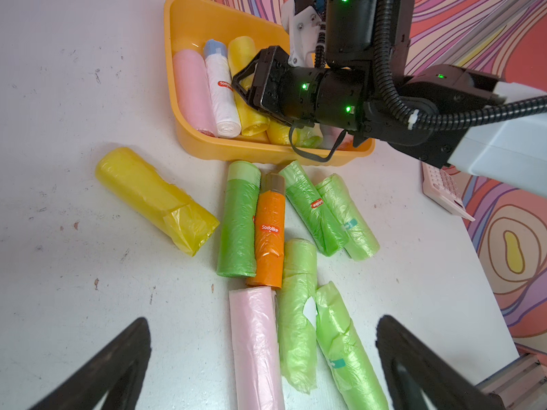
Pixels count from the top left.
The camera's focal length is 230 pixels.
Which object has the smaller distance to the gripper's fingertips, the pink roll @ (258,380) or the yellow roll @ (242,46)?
The pink roll
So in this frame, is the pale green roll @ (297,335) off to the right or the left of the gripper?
Right
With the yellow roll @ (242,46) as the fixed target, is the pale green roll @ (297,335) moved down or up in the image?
Up
